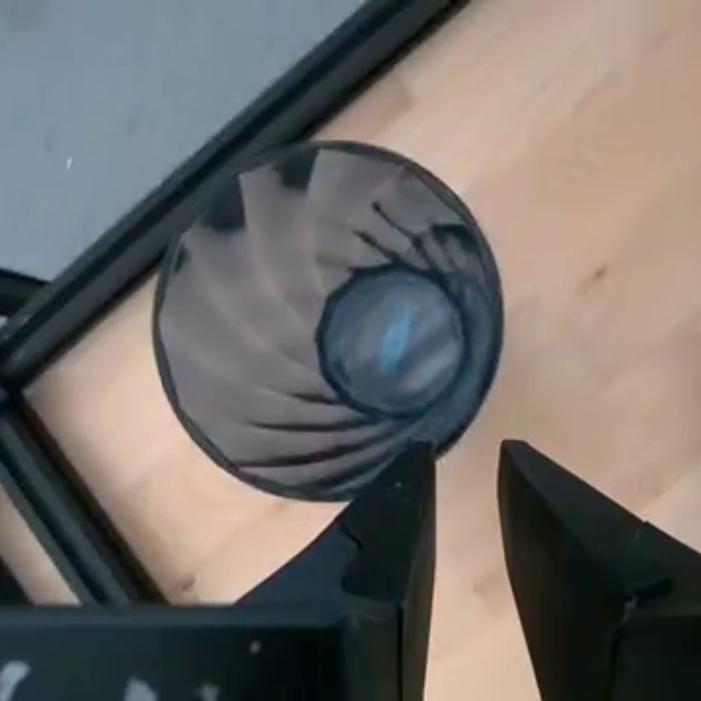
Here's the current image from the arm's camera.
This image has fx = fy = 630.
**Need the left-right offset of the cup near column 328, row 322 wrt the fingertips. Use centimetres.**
left by 4.8 cm

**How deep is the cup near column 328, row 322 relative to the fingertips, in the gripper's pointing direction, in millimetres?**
around 162 mm

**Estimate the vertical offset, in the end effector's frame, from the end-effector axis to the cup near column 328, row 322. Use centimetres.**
down by 2.3 cm

